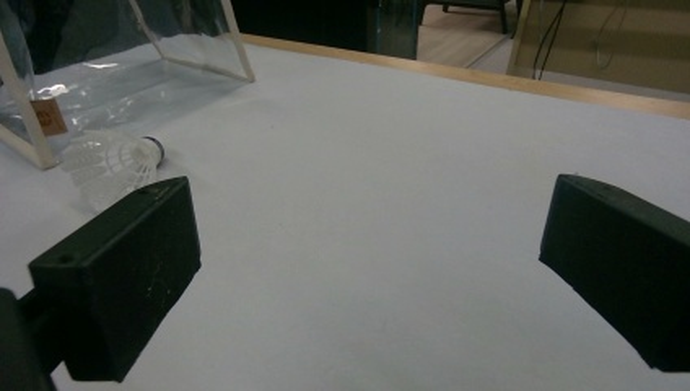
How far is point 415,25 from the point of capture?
2.071 metres

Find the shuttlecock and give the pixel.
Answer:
(113,163)

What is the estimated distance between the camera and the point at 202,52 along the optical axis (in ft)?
1.589

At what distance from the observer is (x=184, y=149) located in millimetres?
336

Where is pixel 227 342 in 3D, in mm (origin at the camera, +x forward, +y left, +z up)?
(180, 60, -75)

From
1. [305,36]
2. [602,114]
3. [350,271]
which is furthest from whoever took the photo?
[305,36]

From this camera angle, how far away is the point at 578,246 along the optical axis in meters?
0.081

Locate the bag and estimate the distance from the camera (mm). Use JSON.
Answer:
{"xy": [122, 74], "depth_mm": 515}

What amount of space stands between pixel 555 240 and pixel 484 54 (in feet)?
9.269

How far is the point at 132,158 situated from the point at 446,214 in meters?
0.260

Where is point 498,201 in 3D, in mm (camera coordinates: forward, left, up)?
(254, -111, -4)

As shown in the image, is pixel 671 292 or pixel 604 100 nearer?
pixel 671 292

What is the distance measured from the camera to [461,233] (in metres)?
0.230

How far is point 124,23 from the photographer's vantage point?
0.513 metres

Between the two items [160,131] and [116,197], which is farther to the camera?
[160,131]

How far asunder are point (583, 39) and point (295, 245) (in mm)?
1445

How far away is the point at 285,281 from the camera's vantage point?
20.8 centimetres

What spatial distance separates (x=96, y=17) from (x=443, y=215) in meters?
0.543

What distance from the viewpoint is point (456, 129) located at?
13.37 inches
